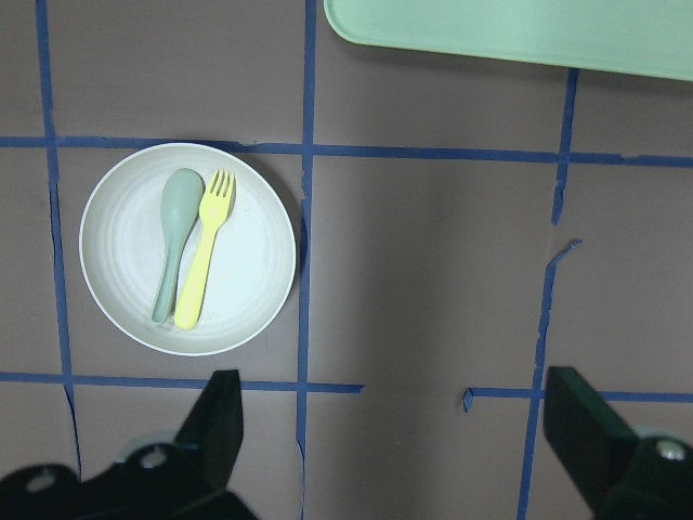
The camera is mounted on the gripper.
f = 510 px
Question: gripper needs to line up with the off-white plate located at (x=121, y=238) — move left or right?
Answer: left

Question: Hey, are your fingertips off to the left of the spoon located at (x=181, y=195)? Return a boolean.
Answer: false

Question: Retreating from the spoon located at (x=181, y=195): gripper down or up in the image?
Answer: down

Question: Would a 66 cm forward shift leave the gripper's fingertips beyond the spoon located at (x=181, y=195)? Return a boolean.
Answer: true

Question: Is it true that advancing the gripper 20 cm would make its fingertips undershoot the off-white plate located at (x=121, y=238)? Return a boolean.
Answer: true

